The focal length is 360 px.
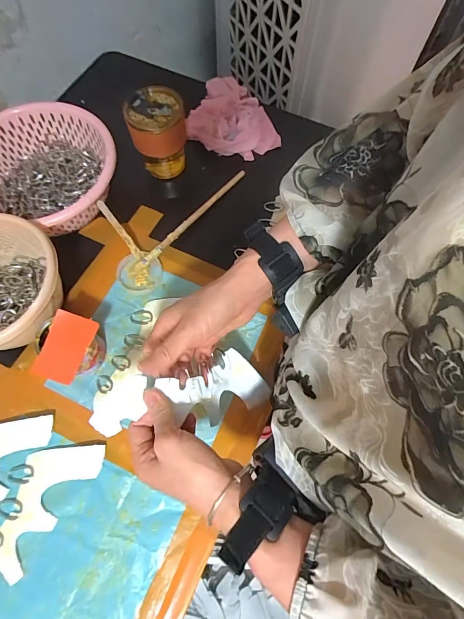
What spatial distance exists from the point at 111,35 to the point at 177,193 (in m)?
0.39

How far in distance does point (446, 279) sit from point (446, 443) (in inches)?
2.87

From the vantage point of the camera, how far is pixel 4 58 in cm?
53.7

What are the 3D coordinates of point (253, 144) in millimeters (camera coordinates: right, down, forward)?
(35, -275, 597)

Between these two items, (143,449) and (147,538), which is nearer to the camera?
(143,449)

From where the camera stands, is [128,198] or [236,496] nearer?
[236,496]

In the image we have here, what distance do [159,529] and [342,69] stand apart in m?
0.82

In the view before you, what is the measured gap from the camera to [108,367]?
485mm

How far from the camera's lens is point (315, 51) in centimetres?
68.8

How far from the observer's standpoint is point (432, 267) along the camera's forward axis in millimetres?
174

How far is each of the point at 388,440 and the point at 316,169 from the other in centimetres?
25.9

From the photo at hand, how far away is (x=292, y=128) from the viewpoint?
0.64 meters

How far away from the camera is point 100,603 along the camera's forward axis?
1.286 feet

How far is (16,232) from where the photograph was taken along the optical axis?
1.551 ft

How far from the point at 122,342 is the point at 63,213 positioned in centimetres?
19.1

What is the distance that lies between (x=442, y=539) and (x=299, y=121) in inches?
25.86

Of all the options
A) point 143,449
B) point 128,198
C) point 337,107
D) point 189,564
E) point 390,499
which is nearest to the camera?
point 390,499

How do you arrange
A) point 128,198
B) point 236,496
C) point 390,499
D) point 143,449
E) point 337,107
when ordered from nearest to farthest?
point 390,499 → point 236,496 → point 143,449 → point 128,198 → point 337,107

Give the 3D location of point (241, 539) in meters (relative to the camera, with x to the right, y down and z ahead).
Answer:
(0.007, 0.166, 0.259)

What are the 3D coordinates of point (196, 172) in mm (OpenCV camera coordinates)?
(-61, -233, 609)

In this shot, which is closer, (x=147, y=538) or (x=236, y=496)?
(x=236, y=496)

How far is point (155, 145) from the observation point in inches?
20.53

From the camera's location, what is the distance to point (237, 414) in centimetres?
46.5
